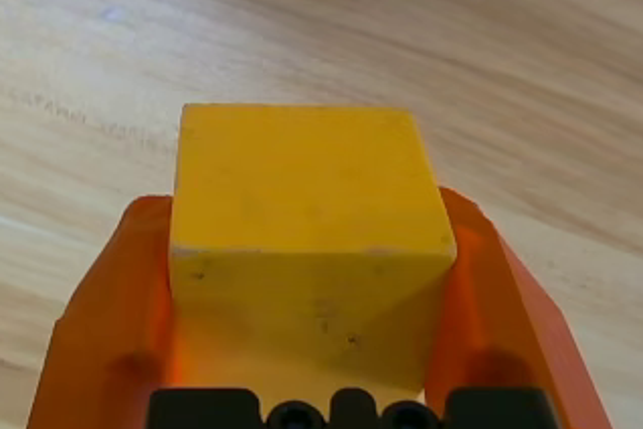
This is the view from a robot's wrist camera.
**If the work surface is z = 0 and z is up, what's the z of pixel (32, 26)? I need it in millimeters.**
0 millimeters

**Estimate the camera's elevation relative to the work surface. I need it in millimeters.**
222 millimeters

